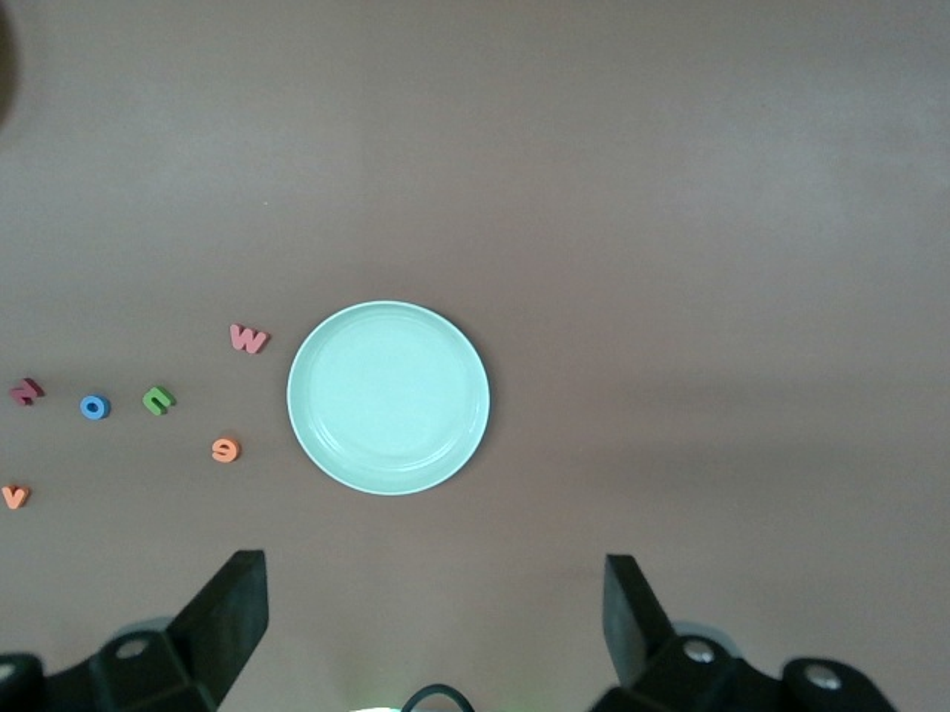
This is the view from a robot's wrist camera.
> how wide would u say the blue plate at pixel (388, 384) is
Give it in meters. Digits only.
0.198
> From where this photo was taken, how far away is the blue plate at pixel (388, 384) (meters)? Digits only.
0.584
